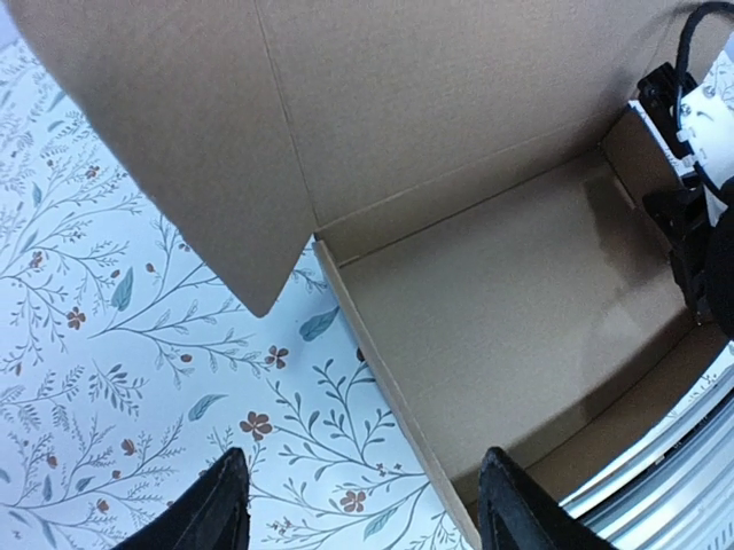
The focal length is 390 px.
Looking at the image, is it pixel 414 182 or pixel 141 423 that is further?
pixel 141 423

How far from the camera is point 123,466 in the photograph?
0.700 feet

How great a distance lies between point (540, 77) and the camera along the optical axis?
0.494 ft

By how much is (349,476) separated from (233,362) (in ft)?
0.336

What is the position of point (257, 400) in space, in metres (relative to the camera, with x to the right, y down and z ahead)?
(-0.067, 0.083, 0.230)

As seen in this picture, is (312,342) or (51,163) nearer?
(312,342)

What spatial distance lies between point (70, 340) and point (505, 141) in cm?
32.6

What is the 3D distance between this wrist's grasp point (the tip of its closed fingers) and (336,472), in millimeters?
147

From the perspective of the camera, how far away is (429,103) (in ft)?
0.442

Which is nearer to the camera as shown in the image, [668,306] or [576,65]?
[576,65]

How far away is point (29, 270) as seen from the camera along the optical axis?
9.85 inches

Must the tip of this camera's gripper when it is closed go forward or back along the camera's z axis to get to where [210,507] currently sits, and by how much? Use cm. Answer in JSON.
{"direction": "back", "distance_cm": 2.6}

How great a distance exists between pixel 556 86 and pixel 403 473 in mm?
236

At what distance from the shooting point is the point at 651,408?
193 mm

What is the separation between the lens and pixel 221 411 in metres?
0.227

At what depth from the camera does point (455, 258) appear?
0.256 metres

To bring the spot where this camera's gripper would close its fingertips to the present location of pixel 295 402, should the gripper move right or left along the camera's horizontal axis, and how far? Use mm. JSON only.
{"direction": "left", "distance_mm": 43}

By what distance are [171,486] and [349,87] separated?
0.256 metres

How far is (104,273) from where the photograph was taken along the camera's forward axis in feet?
0.824

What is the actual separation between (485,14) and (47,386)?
354mm

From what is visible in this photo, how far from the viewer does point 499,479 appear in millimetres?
80

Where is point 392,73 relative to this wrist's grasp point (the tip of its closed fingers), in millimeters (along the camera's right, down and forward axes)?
(9, -113, 18)

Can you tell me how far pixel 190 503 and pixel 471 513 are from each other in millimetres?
208

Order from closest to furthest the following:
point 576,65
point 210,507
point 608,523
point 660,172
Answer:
point 210,507
point 576,65
point 608,523
point 660,172

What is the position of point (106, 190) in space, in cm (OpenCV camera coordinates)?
(-21.2, -6.5, 27.0)

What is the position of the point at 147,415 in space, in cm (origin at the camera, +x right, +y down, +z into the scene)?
(-14.6, 9.9, 22.5)

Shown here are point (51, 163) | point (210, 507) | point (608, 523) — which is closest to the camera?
point (210, 507)
